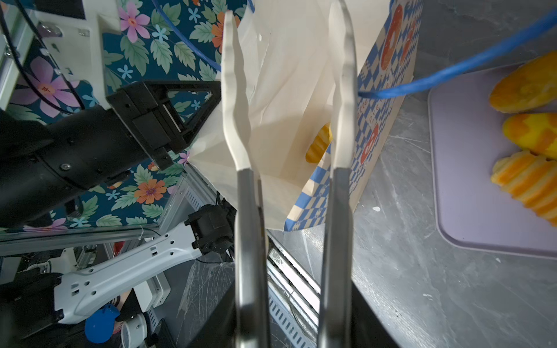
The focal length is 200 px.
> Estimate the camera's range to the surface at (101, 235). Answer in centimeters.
55.7 centimeters.
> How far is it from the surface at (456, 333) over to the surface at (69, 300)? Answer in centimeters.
58.0 centimeters.
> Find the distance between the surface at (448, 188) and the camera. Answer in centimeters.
33.0 centimeters.
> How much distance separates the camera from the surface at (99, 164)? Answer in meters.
0.165 meters.
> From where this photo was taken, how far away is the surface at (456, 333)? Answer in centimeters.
30.3 centimeters.
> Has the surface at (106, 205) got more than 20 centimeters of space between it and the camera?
Yes.
